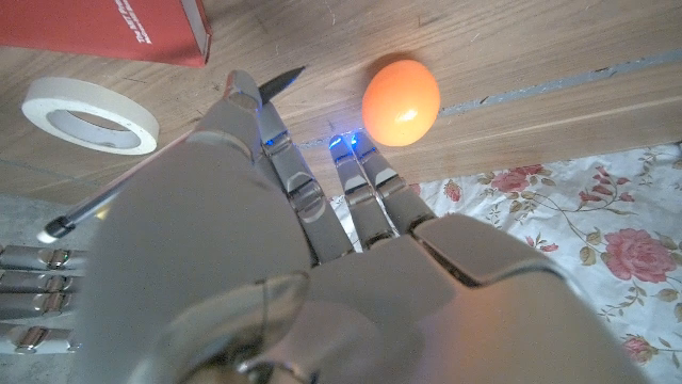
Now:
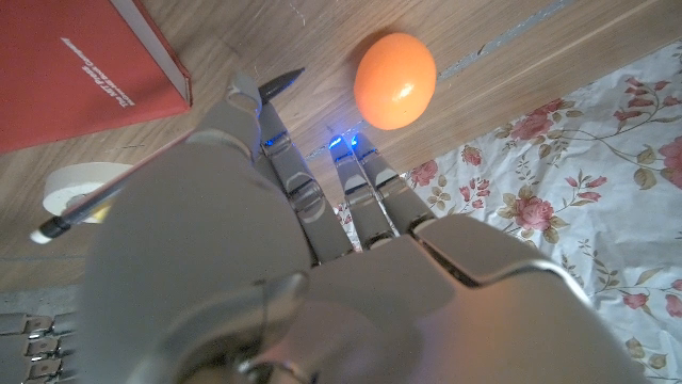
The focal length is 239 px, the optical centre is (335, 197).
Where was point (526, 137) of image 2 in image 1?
[504, 189]
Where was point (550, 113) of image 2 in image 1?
[529, 175]
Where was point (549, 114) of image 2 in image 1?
[528, 176]
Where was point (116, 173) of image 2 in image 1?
[109, 99]
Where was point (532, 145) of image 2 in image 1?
[506, 198]
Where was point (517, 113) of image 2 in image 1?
[501, 166]
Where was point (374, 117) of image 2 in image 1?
[374, 130]
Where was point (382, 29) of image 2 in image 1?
[402, 52]
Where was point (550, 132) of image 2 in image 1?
[524, 192]
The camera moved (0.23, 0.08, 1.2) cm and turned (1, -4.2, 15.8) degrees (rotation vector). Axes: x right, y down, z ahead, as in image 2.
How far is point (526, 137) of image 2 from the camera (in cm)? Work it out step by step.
In image 1: (504, 189)
Lens distortion: small
With the camera's turn undone = (504, 189) rotated by (-1, 4.2, -15.8) degrees = (522, 142)
Parallax in y = 142 - 137 = 5 px, too small to triangulate
Estimated depth ≈ 45.4 cm
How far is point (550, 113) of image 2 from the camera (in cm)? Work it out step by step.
In image 1: (529, 175)
Lens distortion: small
With the camera's turn undone = (529, 175) rotated by (-1, 4.2, -15.8) degrees = (545, 120)
Parallax in y = 120 - 113 = 7 px, too small to triangulate
Estimated depth ≈ 44.6 cm
